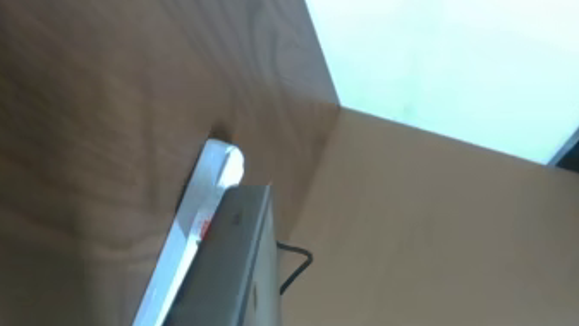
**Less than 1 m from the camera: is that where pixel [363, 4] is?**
yep

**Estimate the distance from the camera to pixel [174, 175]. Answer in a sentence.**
By my estimate, pixel [174, 175] is 0.513 m from the camera.

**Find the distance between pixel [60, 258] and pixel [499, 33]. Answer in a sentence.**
Measured point to point, pixel [60, 258] and pixel [499, 33] are 0.476 m apart.

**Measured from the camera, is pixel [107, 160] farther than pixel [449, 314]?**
nope

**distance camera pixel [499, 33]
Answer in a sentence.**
Pixel [499, 33] has a depth from the camera of 0.594 m.

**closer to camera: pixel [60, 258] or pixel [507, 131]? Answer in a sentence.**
The nearer to the camera, of pixel [60, 258] and pixel [507, 131], is pixel [60, 258].

